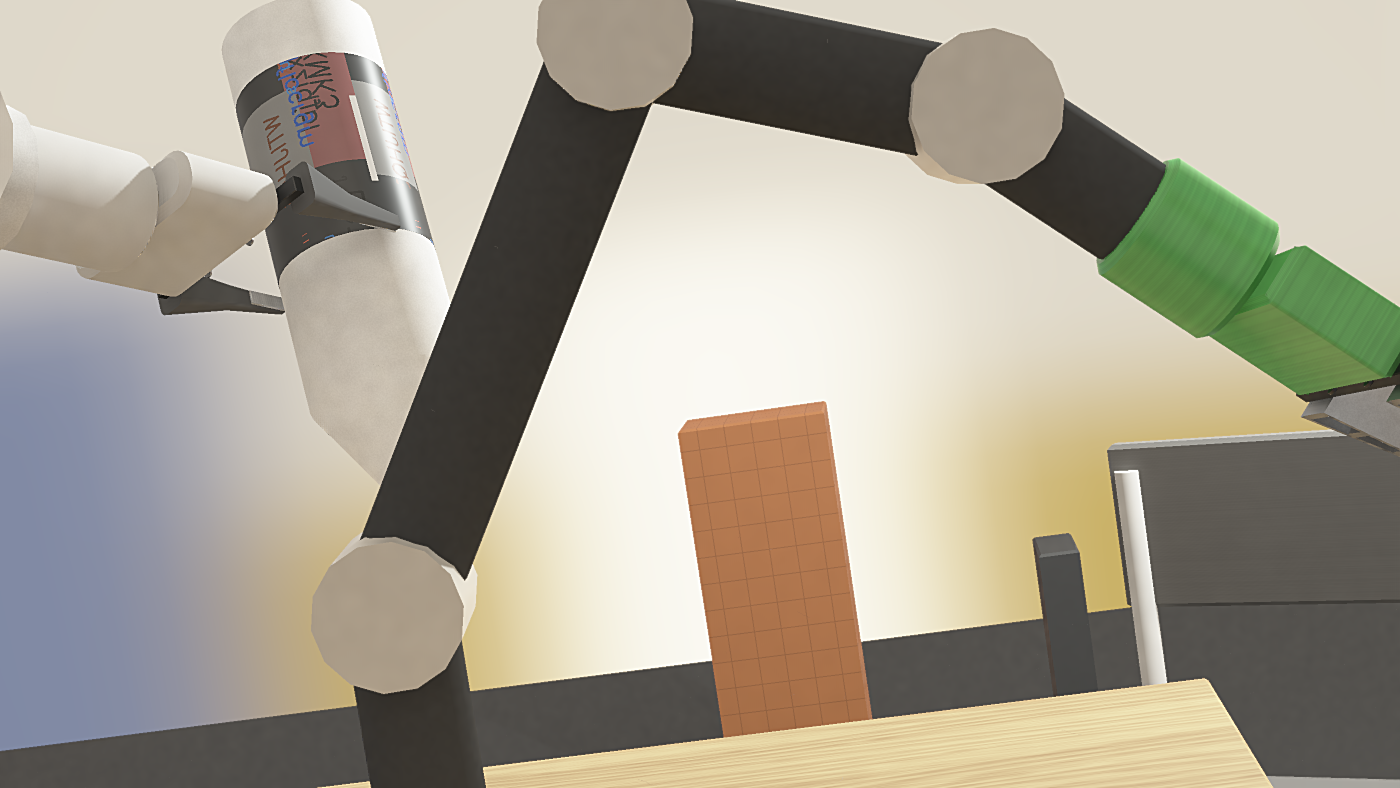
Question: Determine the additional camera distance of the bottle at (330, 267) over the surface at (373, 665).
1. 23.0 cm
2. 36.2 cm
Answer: 2. 36.2 cm

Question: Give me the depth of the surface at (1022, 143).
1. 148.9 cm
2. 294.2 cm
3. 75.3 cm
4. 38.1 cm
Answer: 3. 75.3 cm

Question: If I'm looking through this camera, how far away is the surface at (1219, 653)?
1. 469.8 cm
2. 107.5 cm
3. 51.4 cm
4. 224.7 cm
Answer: 1. 469.8 cm

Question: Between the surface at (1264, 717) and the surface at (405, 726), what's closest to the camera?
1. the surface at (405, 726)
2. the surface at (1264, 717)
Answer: 1. the surface at (405, 726)

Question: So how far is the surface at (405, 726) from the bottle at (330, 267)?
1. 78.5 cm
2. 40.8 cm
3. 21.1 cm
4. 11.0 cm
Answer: 2. 40.8 cm

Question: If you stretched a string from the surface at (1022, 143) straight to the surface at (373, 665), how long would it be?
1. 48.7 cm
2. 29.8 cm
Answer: 2. 29.8 cm

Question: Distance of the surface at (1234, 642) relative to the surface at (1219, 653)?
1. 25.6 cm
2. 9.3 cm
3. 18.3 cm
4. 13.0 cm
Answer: 2. 9.3 cm

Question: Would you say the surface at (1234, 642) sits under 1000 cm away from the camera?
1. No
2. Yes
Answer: 2. Yes

